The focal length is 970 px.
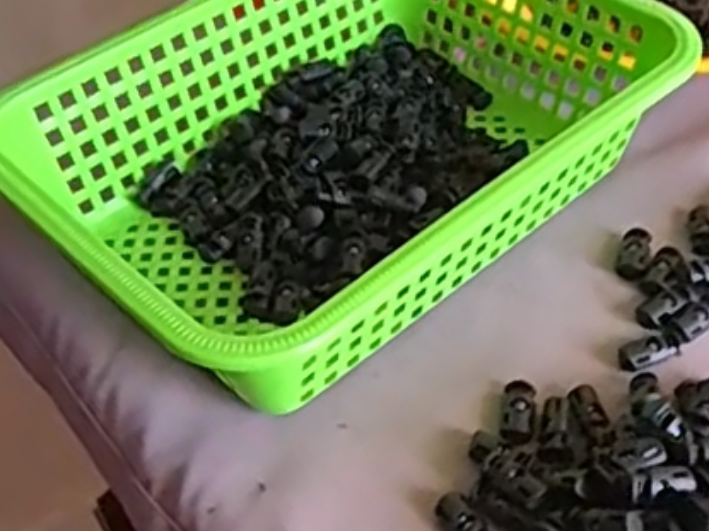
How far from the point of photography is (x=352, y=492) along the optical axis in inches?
15.05

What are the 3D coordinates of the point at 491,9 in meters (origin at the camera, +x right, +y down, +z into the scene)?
(0.077, -0.144, 0.554)

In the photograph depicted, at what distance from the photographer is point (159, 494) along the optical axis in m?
0.40

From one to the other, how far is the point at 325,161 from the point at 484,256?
0.10m

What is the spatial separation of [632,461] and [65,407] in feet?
0.83

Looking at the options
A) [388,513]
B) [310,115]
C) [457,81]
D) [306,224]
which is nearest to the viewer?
[388,513]

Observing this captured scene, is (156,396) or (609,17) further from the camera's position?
(609,17)

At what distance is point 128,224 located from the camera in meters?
0.50

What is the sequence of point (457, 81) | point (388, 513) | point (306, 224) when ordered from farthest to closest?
point (457, 81) → point (306, 224) → point (388, 513)

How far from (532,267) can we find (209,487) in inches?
7.31

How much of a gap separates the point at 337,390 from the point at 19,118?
19.4 centimetres

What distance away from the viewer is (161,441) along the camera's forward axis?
407 millimetres

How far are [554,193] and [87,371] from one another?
232 mm

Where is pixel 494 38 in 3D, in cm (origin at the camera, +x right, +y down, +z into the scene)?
(8.0, -12.9, 55.9)

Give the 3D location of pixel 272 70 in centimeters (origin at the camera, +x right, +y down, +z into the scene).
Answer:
(-4.5, -10.7, 54.6)

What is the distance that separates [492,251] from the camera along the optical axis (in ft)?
1.49

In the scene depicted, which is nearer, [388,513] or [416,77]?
[388,513]

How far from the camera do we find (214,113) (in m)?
0.53

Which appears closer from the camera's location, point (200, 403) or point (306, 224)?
point (200, 403)

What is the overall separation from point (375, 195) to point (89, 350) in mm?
153

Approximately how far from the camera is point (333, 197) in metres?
0.48

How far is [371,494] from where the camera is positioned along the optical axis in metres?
0.38

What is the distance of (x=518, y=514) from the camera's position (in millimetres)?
361
